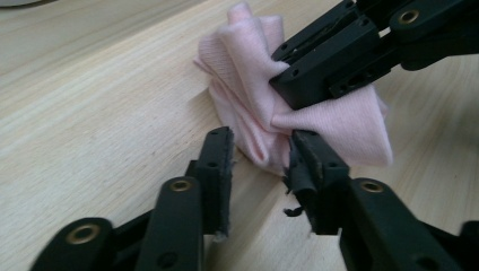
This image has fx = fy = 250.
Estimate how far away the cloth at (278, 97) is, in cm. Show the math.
Physical size ~ 8.1 cm
Opposite edges: (200, 41), (369, 164)
Size in pixels = sqrt((369 - 200)**2 + (164 - 41)**2) = 209 px
Distance from the camera = focal length * physical size / size in pixels = 250 * 8.1 / 209 = 9.7 cm
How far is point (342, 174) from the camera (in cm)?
6.7
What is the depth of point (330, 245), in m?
0.110
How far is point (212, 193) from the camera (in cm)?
7.2
